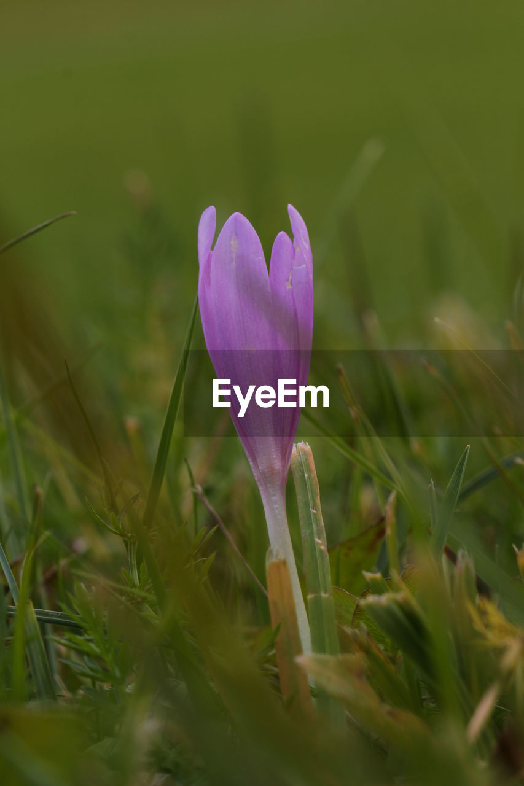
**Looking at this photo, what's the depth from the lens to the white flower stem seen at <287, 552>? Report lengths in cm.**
28.4 centimetres

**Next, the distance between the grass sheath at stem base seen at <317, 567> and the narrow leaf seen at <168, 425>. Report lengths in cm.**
5.5 centimetres

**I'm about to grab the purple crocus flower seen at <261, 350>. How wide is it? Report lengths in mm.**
25 millimetres

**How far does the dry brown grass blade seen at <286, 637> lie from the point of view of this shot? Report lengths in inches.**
10.8 inches

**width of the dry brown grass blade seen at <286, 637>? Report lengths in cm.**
0.6 centimetres

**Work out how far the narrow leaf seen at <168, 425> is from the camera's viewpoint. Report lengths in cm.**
30.3 centimetres

